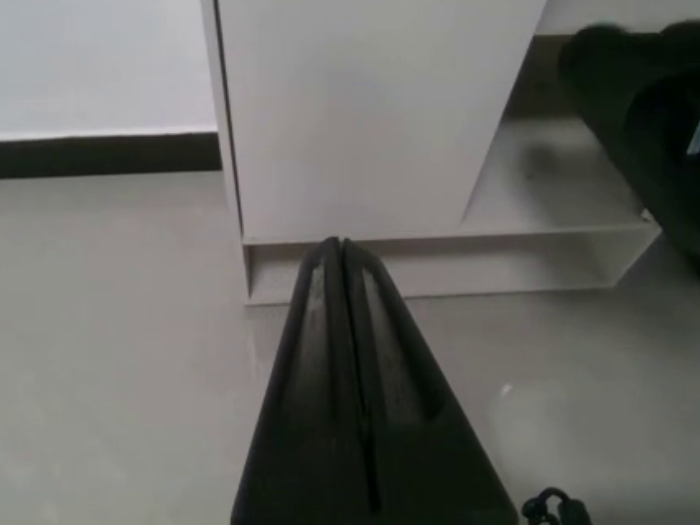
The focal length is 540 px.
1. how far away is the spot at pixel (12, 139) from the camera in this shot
63.7 cm
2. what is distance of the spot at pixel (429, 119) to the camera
43.2 cm
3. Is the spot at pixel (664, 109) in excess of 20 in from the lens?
No
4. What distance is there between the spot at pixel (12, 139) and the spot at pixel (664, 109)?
67.9 cm
